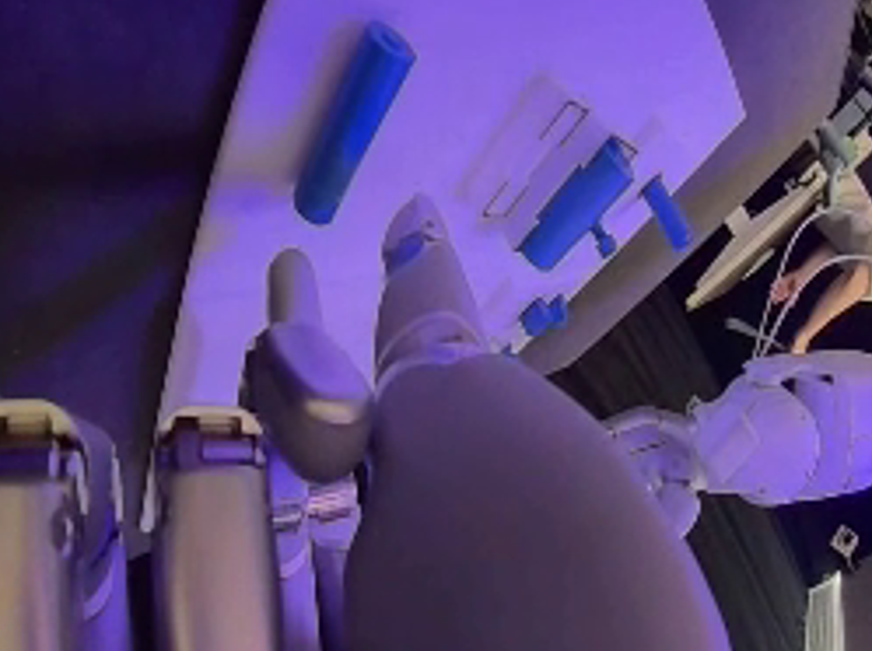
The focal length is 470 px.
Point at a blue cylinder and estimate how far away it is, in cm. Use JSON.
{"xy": [386, 57], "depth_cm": 10.4}
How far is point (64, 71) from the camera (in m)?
0.08
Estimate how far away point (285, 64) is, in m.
0.11
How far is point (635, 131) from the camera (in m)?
0.23
